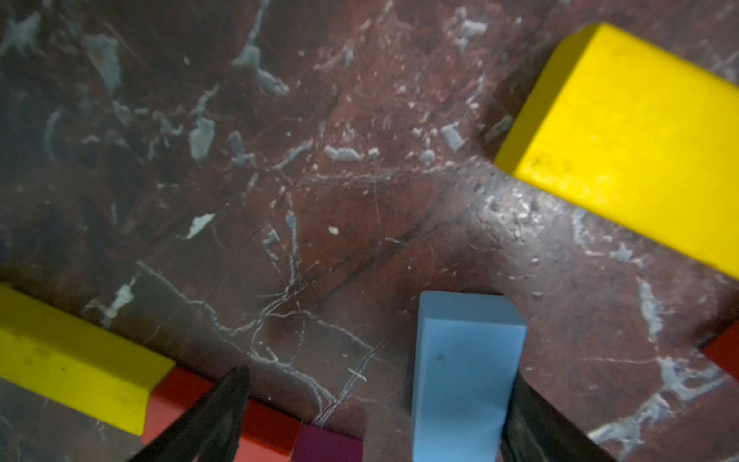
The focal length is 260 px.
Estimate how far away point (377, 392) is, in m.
0.11
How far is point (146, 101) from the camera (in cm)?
7.7
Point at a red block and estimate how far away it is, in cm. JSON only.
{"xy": [270, 432], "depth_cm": 10.8}
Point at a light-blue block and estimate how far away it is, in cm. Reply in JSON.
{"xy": [470, 326], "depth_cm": 7.4}
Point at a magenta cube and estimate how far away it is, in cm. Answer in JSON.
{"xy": [321, 445], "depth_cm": 11.2}
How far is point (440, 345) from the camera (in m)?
0.08
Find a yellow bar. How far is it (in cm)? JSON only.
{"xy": [62, 358], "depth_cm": 9.8}
